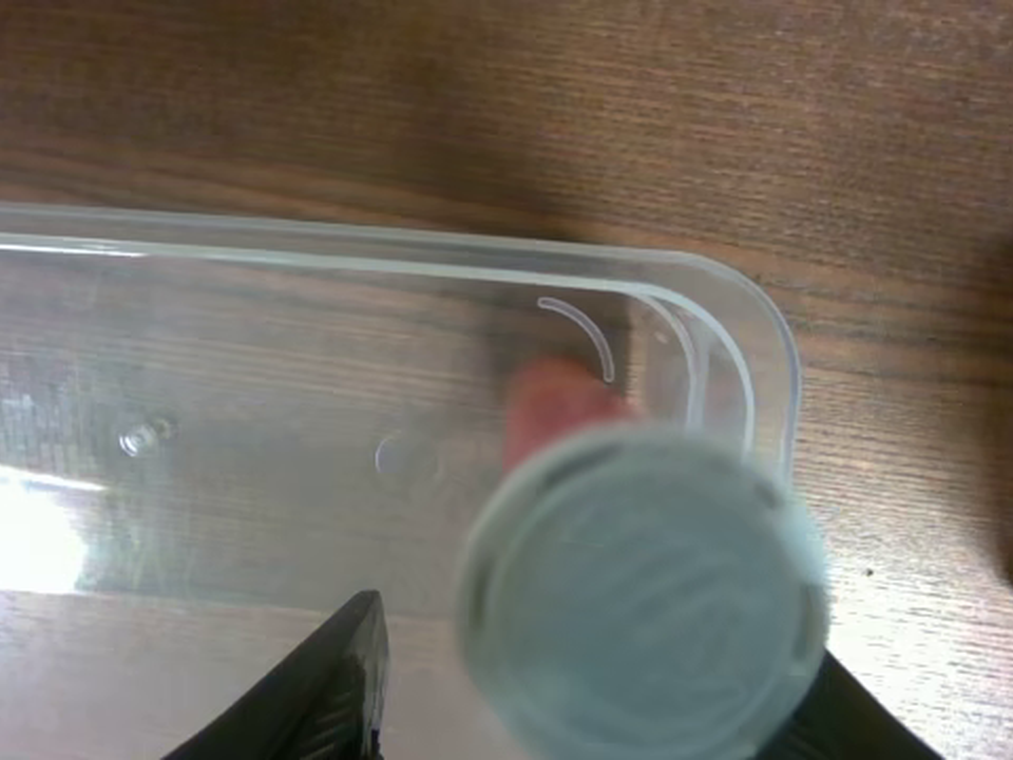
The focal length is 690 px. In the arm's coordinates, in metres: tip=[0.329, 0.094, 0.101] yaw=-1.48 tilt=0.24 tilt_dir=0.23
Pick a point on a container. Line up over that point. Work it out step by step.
Container: pixel (182, 397)
Going straight down, the gripper lands at: (544, 425)
Gap right in the picture ≈ -0.109 m
Gap up in the picture ≈ 0.007 m
Picture right, in the arm's axes = (cos(yaw), sin(yaw)) = (cos(-1.48), sin(-1.48)) = (0.091, -0.996)
Picture up, in the arm's axes = (-sin(yaw), cos(yaw)) = (0.996, 0.091)
Move = gap right × picture right + gap up × picture up = -0.109 × (0.091, -0.996) + 0.007 × (0.996, 0.091) = (-0.003, 0.109) m
Goal = tip + move = (0.329, 0.094) + (-0.003, 0.109) = (0.326, 0.203) m
Length of the move = √((-0.003)² + 0.109²) = 0.109 m
Already lined up (within 0.02 m)? 0.109 ≥ 0.02, so no
